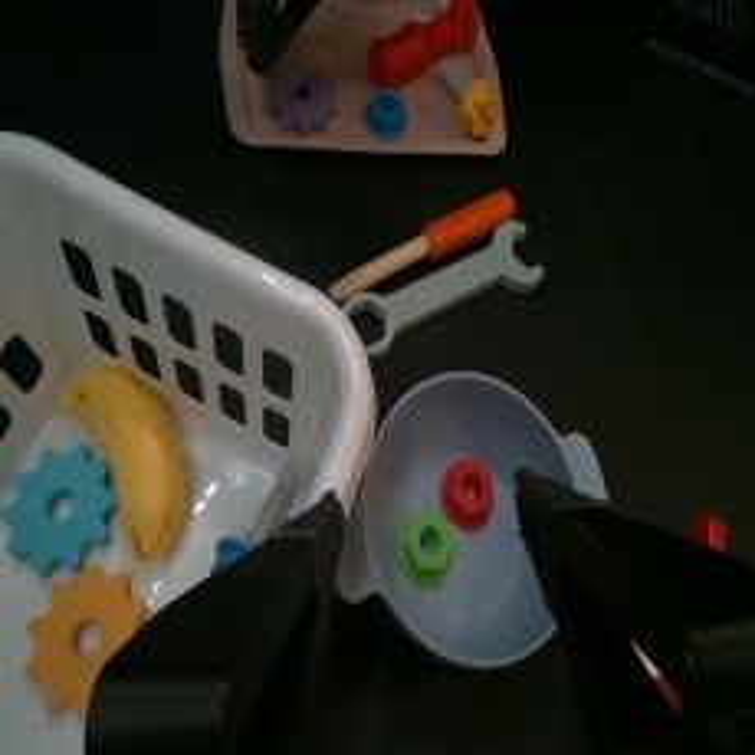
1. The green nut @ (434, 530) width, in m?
Just about 0.026m.
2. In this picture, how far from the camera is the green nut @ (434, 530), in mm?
Somewhere near 279mm.
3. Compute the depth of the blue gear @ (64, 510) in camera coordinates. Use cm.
Around 25.8cm.
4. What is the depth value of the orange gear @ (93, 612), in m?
Approximately 0.244m.
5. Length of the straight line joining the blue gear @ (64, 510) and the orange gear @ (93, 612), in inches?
Roughly 1.8in in a straight line.
